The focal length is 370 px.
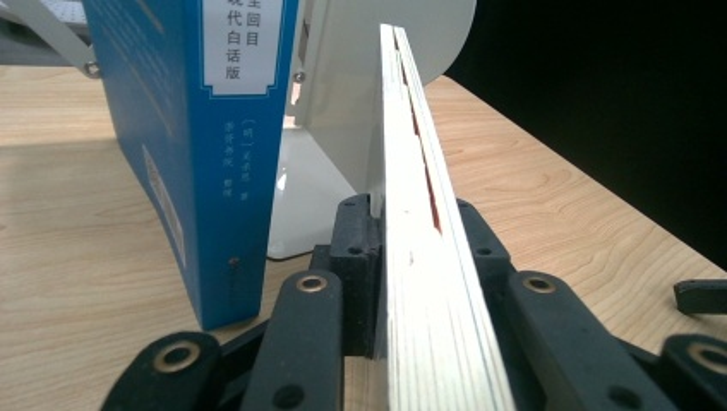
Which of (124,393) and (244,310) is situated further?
(244,310)

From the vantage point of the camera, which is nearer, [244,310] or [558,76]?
[244,310]

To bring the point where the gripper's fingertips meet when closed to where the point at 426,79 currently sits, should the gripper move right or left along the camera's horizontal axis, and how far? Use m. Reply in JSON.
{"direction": "right", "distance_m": 0.024}

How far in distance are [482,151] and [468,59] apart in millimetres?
1136

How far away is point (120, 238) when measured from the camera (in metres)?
0.199

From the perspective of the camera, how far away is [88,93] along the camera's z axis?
0.288 metres

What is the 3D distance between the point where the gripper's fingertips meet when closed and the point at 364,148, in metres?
0.154

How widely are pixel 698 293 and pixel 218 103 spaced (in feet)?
1.092

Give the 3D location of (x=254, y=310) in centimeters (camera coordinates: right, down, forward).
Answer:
(-5.4, 5.2, 18.1)

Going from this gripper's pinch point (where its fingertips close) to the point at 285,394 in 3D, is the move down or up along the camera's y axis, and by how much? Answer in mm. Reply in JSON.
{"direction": "down", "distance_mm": 18}

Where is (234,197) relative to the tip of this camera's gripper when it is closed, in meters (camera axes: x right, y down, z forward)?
(-0.055, -0.010, 0.015)

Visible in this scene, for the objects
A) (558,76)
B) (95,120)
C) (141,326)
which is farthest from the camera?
(558,76)

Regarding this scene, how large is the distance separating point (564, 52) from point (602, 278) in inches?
36.08

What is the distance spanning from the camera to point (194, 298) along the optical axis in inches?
6.68

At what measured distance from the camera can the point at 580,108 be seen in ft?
3.069

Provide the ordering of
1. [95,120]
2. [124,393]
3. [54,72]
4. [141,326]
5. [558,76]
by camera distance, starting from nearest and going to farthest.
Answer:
[124,393] → [141,326] → [95,120] → [54,72] → [558,76]

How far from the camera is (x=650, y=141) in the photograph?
2.557 feet

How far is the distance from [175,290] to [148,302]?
13mm

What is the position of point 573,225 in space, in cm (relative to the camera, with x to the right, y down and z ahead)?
(18.5, 1.8, 32.8)

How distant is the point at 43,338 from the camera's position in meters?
0.154

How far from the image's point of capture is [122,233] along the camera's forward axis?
0.201 meters

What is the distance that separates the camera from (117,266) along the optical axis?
186 mm

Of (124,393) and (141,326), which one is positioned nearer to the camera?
(124,393)

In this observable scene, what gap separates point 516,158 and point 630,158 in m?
0.591

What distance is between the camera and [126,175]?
23.4 centimetres

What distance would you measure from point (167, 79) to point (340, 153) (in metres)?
0.179

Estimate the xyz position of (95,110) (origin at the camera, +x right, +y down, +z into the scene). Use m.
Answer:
(-0.201, -0.071, 0.275)
